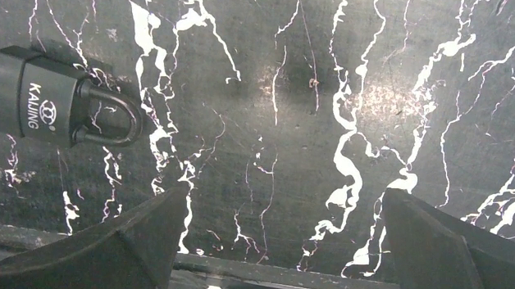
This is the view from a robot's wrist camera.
Which side would I find the padlock located at (37, 104) on relative to my fingers, left or right? -> In this image, the padlock located at (37, 104) sits on the gripper's left.
If the gripper moves 2.2 inches in the direction it points, is it still short of the padlock located at (37, 104), or not? -> yes
